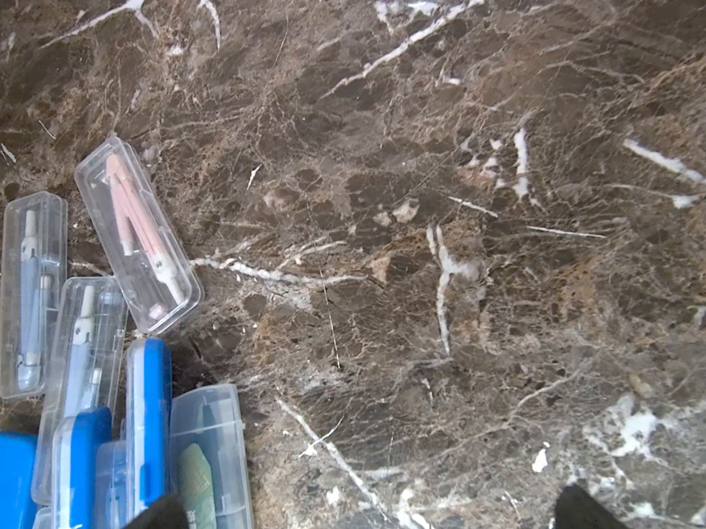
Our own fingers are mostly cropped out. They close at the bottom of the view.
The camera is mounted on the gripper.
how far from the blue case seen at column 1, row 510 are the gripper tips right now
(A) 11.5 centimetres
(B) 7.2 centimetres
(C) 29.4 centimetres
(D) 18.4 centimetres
C
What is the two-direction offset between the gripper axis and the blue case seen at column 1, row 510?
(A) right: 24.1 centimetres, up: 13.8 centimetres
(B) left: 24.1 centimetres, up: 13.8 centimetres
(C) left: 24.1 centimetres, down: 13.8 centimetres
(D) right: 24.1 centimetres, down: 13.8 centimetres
C
